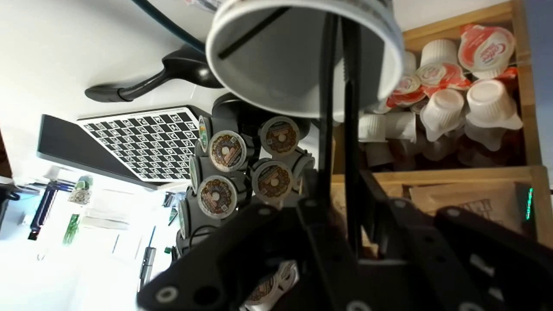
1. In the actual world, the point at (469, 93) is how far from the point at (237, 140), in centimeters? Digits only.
24.2
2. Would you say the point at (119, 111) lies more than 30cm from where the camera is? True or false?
True.
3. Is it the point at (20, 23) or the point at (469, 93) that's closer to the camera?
point at (469, 93)
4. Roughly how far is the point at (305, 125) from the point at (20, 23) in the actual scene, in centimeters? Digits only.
35.7
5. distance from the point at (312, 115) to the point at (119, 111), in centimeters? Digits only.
48.3
